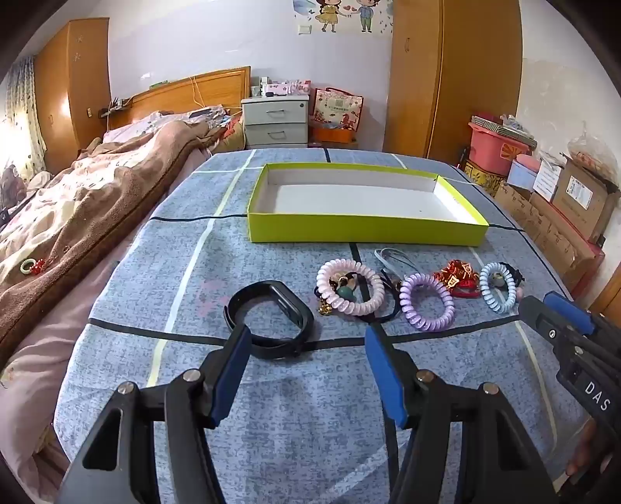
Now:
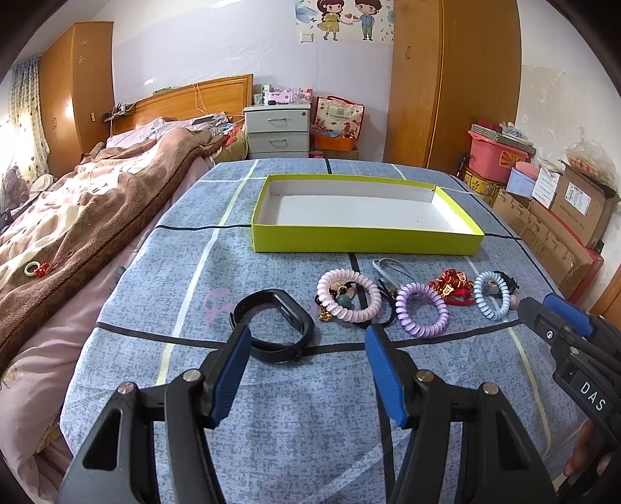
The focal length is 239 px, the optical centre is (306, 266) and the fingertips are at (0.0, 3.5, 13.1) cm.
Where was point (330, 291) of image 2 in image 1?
[331, 282]
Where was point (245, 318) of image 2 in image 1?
[241, 312]
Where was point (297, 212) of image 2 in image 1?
[295, 201]
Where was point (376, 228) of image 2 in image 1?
[378, 217]
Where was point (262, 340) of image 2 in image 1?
[259, 335]
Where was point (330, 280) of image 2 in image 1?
[330, 270]
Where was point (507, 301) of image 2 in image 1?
[513, 293]
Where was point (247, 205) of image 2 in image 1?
[244, 195]
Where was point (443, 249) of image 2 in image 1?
[447, 239]
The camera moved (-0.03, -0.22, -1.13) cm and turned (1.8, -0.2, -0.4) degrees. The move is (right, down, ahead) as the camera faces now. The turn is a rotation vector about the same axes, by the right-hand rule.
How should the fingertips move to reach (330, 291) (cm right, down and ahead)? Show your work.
In image 1: (331, 282)
Lens distortion: small
Corrected for the turn = (331, 282) rotated by (-1.8, 0.2, 0.4) degrees = (332, 290)
Shift in x = 332 - 330 = 2 px, too small to triangulate
Depth by eye: about 19.3 cm
Right of the camera = (x - centre x) * depth / focal length = (330 - 306) * 19.3 / 239 = 1.9 cm
Down from the camera = (y - centre y) * depth / focal length = (291 - 266) * 19.3 / 239 = 2.0 cm
From the fingertips = (right, down, depth) - fingertips = (1.9, 2.0, 19.3) - (0.0, 3.5, 13.1) = (1.9, -1.5, 6.2) cm
Would the fingertips close on that exact spot? no
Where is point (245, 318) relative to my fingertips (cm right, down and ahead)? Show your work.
In image 1: (241, 312)
Lens distortion: small
Corrected for the turn = (241, 312) rotated by (-1.8, 0.2, 0.4) degrees = (241, 319)
Shift in x = 241 - 245 = -4 px, too small to triangulate
Depth by eye: about 18.7 cm
Right of the camera: about -5.0 cm
Down from the camera: about 4.2 cm
From the fingertips = (right, down, depth) - fingertips = (-5.0, 4.2, 18.7) - (0.0, 3.5, 13.1) = (-5.0, 0.7, 5.6) cm
Would the fingertips close on that exact spot? no
